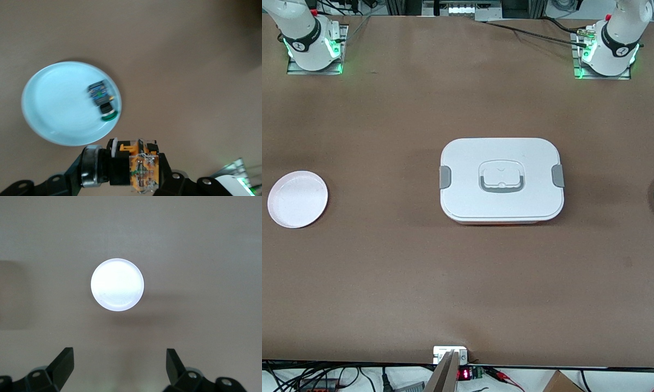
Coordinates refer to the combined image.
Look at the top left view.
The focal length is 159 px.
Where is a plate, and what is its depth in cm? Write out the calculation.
Position in the image: (49, 106)
Opposite edges: (21, 103), (121, 103)
Span in the image = 121 - 21 = 100 px
Actual span: about 18.8 cm
Distance = focal length * actual span / span in the image = 159 * 18.8 / 100 = 29.9 cm
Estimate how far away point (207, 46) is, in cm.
33.9
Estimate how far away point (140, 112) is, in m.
0.370
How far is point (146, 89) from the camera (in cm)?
35.1
